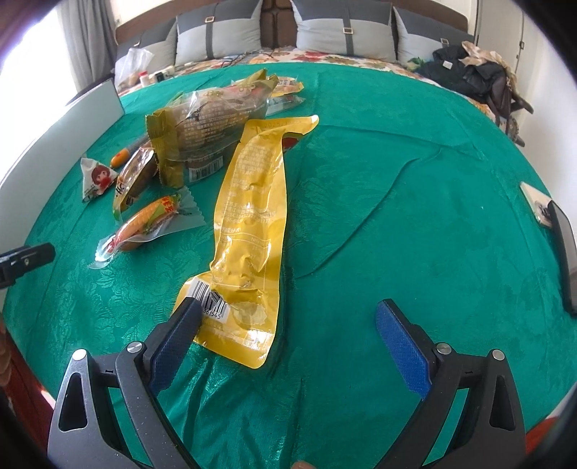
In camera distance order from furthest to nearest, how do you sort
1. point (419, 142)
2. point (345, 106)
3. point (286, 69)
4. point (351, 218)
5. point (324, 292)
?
1. point (286, 69)
2. point (345, 106)
3. point (419, 142)
4. point (351, 218)
5. point (324, 292)

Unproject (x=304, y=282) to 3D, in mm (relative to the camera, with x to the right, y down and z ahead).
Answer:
(10, 24, 122)

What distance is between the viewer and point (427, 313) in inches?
4.15

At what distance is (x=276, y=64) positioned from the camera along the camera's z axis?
0.417 meters

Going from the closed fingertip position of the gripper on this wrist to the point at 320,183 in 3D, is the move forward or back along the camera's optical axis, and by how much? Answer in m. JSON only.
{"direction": "forward", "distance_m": 0.035}

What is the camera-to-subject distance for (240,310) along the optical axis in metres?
0.101

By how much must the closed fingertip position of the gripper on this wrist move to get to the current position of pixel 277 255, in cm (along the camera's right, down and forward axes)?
(-0.5, -2.8, -2.2)

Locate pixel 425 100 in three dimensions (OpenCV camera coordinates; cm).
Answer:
(26.0, -25.5, 29.2)

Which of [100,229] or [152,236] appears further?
[100,229]

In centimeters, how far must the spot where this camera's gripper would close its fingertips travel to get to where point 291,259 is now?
2.4

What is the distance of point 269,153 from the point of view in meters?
0.128

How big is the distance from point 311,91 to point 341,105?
68mm

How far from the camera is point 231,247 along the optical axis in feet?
0.357

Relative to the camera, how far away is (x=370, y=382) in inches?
3.50

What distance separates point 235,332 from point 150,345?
1.65 inches

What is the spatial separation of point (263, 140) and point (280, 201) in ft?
0.155

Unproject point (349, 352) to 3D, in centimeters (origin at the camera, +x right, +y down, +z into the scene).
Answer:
(3.3, 5.8, 9.9)

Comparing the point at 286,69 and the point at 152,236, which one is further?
the point at 286,69

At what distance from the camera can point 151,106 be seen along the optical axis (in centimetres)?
33.0

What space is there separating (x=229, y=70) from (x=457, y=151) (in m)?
0.509

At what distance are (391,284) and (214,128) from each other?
156 mm

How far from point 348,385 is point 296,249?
83 mm

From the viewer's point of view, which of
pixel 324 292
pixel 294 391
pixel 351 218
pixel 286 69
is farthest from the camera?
pixel 286 69

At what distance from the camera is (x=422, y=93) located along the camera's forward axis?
31.8 centimetres

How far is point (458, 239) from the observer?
0.131 m

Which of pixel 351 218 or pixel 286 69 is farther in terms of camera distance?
pixel 286 69

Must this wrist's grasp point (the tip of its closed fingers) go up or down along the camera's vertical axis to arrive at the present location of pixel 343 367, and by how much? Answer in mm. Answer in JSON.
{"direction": "down", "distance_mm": 28}
